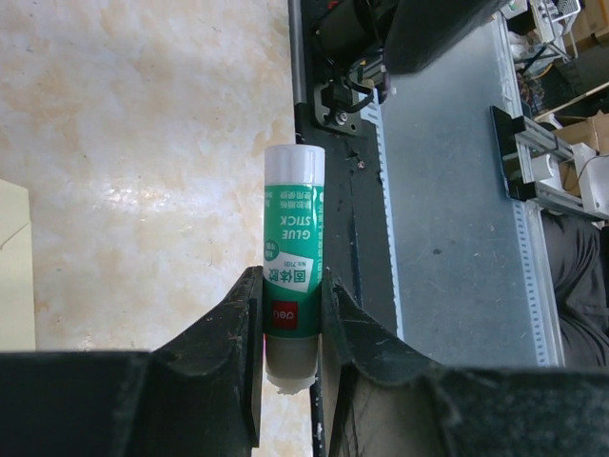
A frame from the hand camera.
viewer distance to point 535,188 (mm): 722
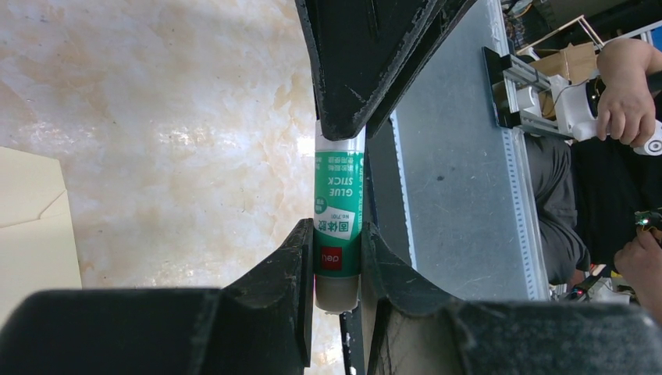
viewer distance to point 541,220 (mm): 888
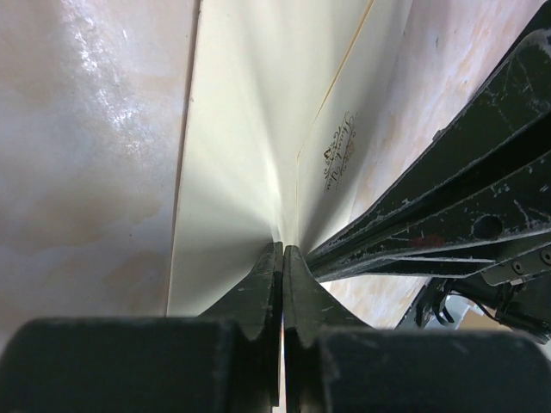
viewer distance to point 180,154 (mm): 99
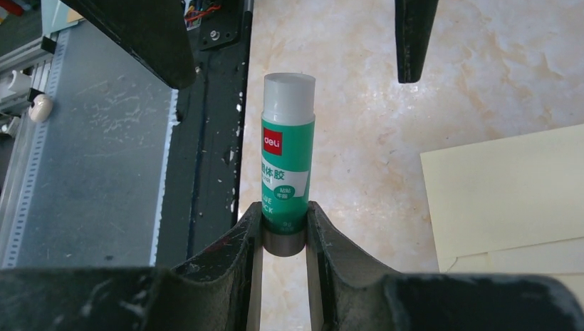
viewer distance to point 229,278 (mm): 65
